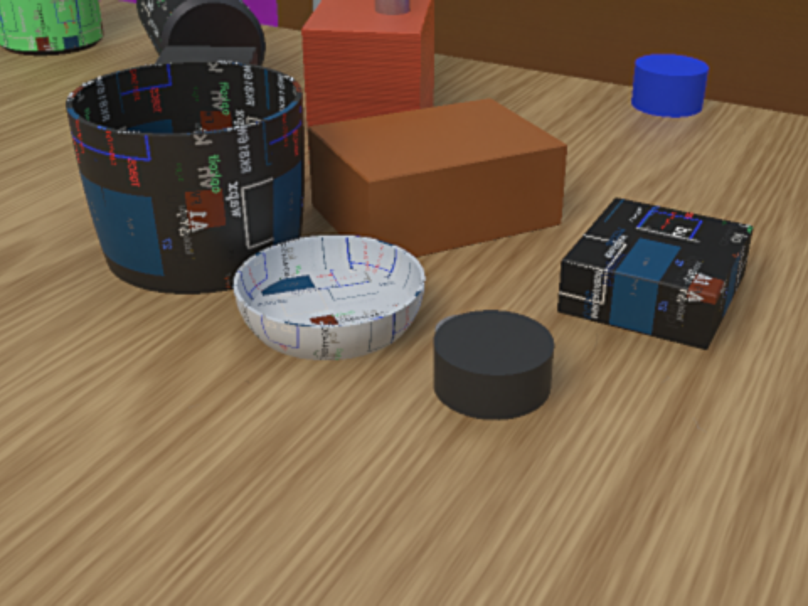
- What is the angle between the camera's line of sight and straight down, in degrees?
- about 60°
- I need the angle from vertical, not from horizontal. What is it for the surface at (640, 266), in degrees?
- about 89°
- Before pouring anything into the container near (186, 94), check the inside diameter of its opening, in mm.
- about 94 mm
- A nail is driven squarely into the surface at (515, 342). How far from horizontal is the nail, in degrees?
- about 90°
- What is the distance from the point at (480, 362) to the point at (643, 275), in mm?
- about 87 mm
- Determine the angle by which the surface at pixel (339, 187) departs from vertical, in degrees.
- about 0°
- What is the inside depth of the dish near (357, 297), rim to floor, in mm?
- about 14 mm
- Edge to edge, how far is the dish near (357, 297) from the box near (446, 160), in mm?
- about 7 mm
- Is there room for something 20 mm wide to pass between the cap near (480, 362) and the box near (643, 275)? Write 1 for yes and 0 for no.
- 1
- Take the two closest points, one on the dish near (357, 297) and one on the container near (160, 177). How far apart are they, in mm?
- about 5 mm
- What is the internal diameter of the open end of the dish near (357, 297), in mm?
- about 74 mm
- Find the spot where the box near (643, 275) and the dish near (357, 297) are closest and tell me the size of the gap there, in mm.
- about 56 mm
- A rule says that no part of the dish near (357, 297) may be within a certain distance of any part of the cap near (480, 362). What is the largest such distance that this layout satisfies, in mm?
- about 20 mm
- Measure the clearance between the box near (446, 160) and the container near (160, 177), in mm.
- about 13 mm
